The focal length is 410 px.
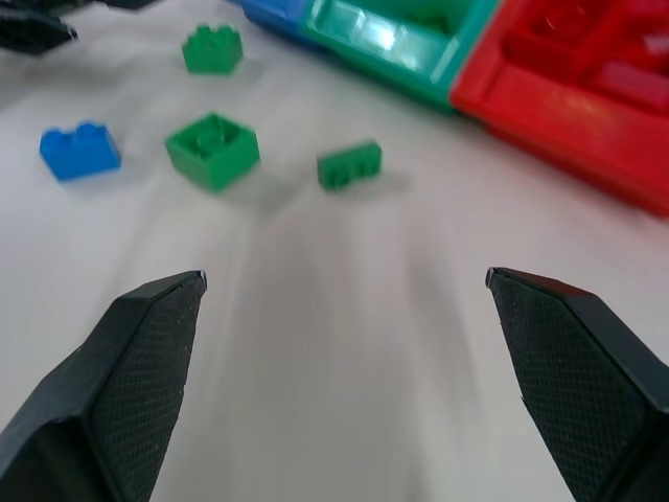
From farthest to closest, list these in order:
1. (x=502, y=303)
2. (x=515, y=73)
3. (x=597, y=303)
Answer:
(x=515, y=73), (x=502, y=303), (x=597, y=303)

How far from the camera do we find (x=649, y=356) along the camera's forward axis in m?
0.062

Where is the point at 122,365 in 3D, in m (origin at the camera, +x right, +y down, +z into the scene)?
(-0.031, 0.017, 0.061)

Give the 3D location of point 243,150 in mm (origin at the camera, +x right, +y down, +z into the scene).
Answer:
(-43, -50, 207)

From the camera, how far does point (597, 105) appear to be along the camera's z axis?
18.4 centimetres

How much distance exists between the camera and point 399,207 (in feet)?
0.676

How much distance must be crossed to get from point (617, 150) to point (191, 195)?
20.0 cm

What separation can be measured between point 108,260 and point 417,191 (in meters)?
0.151

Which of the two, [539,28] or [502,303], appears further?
[539,28]

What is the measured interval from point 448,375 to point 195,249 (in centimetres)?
12.1

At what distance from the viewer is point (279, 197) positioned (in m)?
0.214

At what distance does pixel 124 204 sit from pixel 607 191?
242 millimetres

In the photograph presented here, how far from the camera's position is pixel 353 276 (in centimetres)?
17.9

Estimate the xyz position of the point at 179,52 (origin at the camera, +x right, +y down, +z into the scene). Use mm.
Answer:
(-115, -152, 315)

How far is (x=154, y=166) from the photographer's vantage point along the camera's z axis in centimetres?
22.5

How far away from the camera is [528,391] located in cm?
8.4

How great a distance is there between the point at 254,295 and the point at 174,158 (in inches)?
3.45

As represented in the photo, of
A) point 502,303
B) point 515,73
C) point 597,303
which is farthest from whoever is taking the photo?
point 515,73

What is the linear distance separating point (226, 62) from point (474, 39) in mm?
164

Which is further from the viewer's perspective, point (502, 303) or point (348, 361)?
point (348, 361)

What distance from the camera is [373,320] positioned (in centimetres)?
16.3

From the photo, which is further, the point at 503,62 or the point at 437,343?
the point at 503,62

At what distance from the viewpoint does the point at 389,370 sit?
0.149 meters
